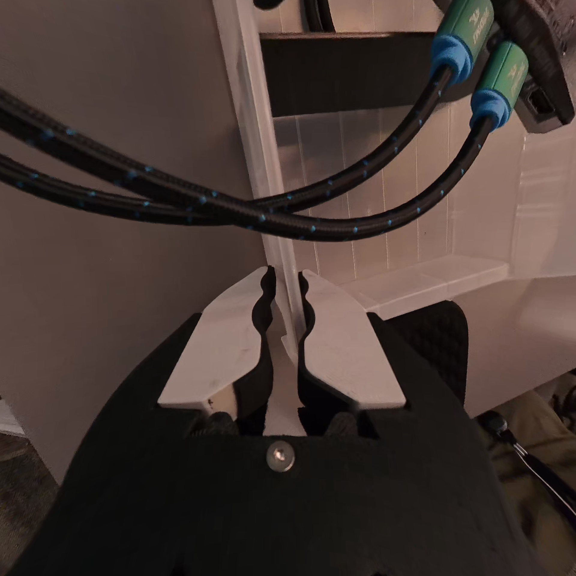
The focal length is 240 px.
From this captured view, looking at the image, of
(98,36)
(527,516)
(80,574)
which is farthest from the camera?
(527,516)

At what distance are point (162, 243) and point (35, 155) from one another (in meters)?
0.08

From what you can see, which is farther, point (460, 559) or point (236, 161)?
point (236, 161)

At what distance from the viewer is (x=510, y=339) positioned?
306mm

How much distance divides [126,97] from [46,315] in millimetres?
144

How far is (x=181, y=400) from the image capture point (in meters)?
0.06

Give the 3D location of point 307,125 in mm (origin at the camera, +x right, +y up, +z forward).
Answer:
(14, 118, 175)

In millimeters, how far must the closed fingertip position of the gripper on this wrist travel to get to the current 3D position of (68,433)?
200

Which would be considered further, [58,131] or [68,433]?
[68,433]

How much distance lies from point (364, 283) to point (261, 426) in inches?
6.34

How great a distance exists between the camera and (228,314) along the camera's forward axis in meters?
0.09

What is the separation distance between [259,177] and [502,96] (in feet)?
0.34

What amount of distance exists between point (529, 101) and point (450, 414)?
0.480ft

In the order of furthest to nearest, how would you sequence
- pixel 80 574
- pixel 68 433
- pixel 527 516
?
pixel 527 516
pixel 68 433
pixel 80 574

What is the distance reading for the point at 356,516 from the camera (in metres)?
0.04

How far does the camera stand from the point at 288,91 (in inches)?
5.43

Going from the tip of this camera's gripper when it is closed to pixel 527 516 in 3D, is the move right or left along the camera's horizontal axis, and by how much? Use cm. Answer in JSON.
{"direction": "right", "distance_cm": 29.0}

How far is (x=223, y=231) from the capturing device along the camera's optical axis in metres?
0.18

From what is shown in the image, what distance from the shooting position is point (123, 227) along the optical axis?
15.7 centimetres

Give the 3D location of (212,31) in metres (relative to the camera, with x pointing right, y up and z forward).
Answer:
(-0.046, 0.156, 0.147)

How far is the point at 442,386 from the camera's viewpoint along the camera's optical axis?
0.221ft

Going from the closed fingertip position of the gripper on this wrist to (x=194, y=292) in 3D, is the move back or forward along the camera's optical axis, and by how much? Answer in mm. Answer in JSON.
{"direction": "forward", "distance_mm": 36}

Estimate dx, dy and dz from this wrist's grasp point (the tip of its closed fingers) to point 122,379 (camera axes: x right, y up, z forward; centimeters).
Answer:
(-12.2, -7.7, 3.5)

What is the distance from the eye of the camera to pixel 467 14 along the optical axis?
89 millimetres

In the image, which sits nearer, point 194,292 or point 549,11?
point 549,11

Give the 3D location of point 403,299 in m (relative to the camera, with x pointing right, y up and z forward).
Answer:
(0.088, -0.009, 0.184)

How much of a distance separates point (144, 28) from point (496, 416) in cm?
60.1
